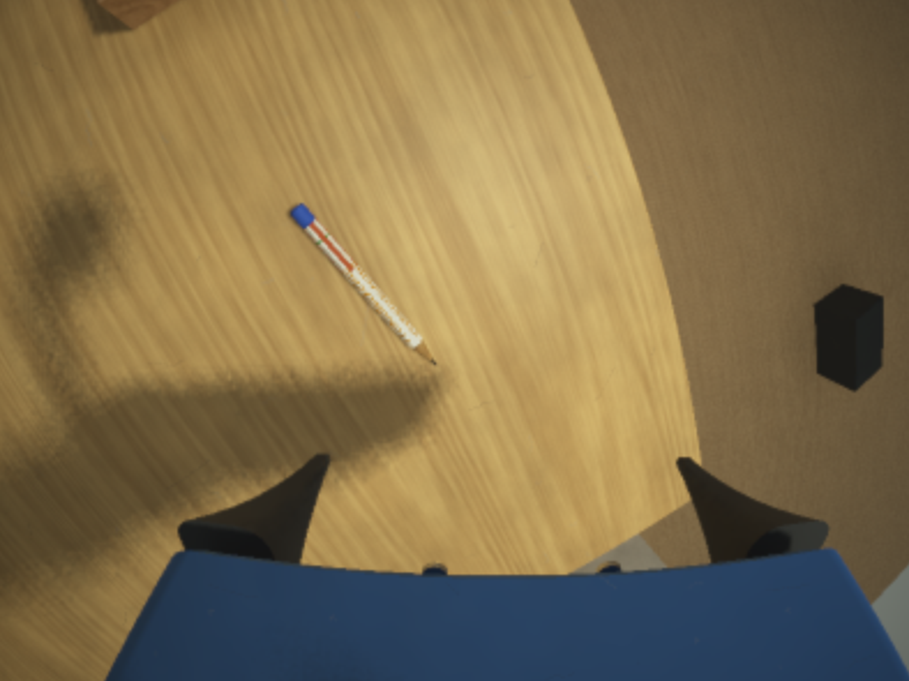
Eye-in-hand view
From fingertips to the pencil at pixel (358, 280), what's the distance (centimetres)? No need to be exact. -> ~12 centimetres
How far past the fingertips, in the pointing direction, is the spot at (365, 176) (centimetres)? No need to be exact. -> ~11 centimetres
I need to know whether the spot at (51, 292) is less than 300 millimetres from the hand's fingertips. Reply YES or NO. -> YES
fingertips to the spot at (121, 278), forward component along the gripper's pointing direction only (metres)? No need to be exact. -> ~0.08 metres
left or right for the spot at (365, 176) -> left
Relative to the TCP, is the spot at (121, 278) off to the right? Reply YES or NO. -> NO
